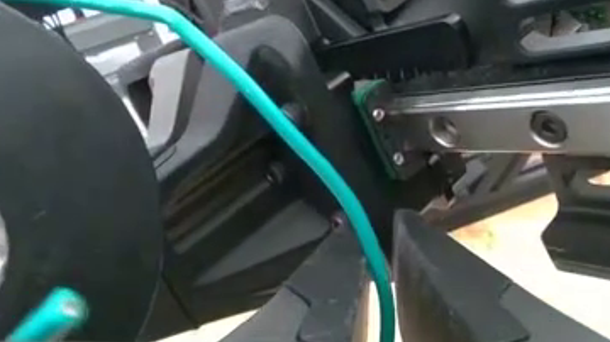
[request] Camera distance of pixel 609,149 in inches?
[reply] 3.1 inches
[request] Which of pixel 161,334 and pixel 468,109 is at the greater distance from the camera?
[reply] Pixel 161,334
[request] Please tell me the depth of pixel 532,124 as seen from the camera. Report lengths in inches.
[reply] 3.4 inches
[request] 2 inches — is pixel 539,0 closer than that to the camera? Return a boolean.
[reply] False
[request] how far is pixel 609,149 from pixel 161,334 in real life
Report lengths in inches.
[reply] 3.5 inches
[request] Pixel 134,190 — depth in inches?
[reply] 3.7 inches
